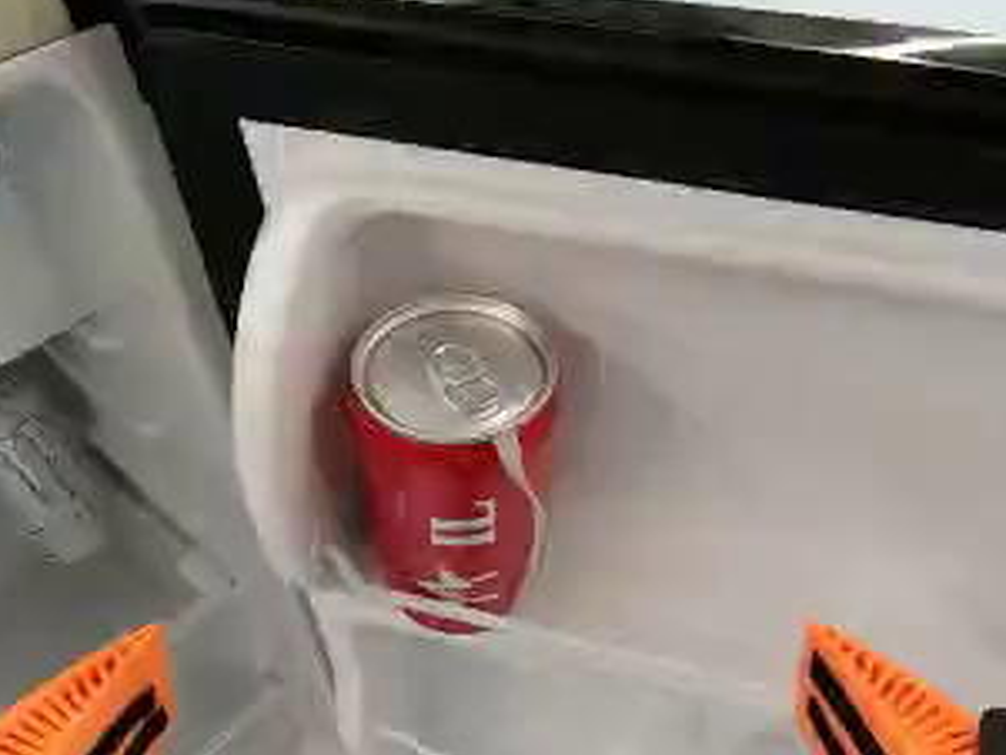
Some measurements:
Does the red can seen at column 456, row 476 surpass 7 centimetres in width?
No.
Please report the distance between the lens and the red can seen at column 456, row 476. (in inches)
Around 8.0 inches.
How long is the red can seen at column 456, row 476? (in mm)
Around 102 millimetres.
